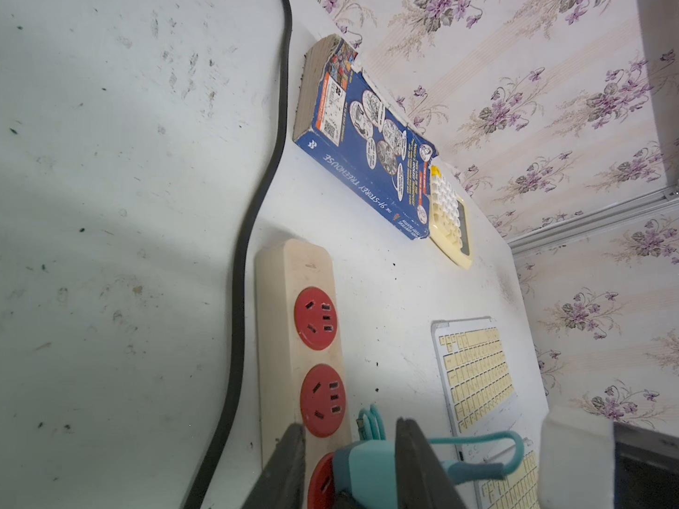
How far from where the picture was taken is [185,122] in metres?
0.20

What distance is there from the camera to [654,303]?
658 millimetres

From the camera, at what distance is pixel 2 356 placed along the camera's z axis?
0.389 feet

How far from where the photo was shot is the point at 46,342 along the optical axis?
128mm

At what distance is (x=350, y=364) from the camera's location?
0.25m

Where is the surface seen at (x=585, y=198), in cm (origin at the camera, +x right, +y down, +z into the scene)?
(61.0, -13.1, 74.8)

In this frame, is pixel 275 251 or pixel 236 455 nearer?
pixel 236 455

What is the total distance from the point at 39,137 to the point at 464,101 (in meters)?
0.59

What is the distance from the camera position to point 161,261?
0.554 ft

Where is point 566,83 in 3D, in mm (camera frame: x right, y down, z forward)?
(403, -284, 538)

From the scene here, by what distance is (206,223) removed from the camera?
0.19 meters

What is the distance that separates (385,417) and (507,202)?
2.272 ft

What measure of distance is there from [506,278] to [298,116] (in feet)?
2.01

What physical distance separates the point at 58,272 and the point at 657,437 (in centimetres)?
23.7

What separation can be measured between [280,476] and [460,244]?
0.43 metres

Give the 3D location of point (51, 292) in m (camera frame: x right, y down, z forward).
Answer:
(-0.117, 0.015, 0.134)

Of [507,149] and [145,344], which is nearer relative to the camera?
[145,344]

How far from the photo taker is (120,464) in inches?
5.21

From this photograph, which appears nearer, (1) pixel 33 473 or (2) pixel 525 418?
(1) pixel 33 473

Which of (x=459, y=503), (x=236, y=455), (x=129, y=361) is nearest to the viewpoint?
(x=459, y=503)

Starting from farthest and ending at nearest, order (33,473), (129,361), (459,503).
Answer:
(129,361)
(33,473)
(459,503)

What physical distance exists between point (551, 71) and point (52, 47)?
65.1 cm

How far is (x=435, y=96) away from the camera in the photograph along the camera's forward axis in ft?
1.82
